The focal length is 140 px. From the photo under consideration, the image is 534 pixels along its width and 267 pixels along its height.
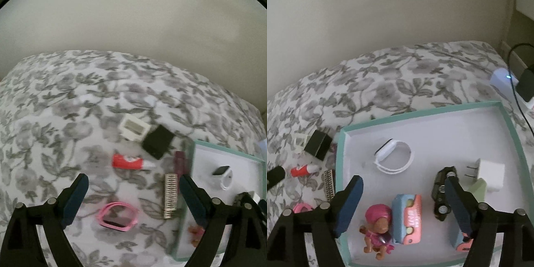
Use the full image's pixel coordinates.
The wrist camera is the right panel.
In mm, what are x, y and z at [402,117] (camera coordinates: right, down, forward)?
(3, -25, 231)

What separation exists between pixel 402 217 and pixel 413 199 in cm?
2.8

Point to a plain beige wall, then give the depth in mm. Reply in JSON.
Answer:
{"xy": [377, 23], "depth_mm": 340}

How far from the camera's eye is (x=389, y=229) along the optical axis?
0.499 ft

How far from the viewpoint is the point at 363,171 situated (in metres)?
0.22

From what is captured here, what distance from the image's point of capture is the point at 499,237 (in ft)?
0.43

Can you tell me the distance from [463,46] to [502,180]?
383mm

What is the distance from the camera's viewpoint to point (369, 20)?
1.075 feet

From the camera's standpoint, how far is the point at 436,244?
15.1 cm

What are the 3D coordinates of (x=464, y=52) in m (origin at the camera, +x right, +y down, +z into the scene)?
(0.179, -0.233, 0.325)

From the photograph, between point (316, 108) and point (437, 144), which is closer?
point (437, 144)

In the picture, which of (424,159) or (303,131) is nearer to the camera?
(424,159)

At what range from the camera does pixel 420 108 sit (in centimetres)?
26.1

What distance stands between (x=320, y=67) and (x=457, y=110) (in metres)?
0.51

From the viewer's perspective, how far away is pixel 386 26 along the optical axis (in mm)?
350

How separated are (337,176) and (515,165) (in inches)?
11.48

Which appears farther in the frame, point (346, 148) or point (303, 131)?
point (303, 131)

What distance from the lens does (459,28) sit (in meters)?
0.35
